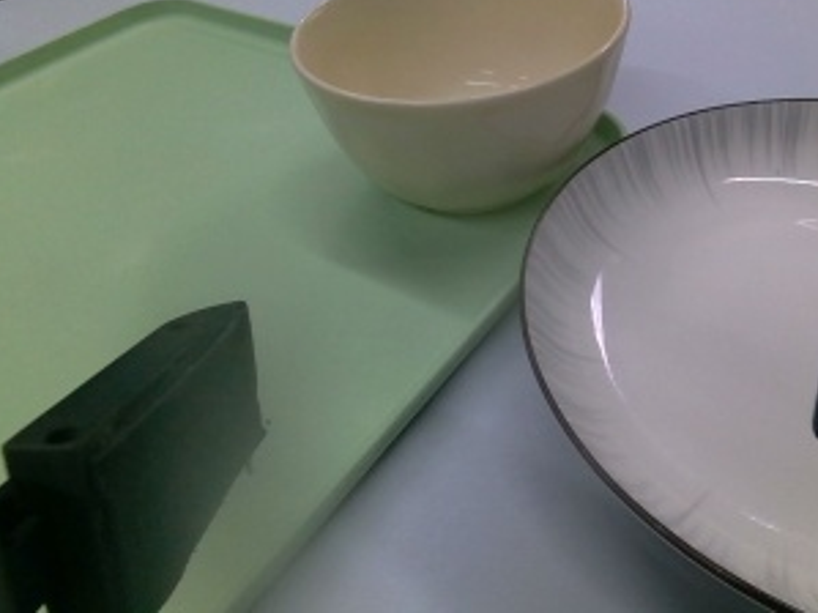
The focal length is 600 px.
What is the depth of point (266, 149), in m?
0.282
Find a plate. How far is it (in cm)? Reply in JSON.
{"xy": [792, 313], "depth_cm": 18.6}
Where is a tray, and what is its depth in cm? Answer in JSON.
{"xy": [67, 203], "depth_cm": 27.1}
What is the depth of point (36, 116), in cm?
33.5
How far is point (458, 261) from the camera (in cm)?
21.6
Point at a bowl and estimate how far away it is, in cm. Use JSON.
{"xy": [463, 72], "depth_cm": 27.5}
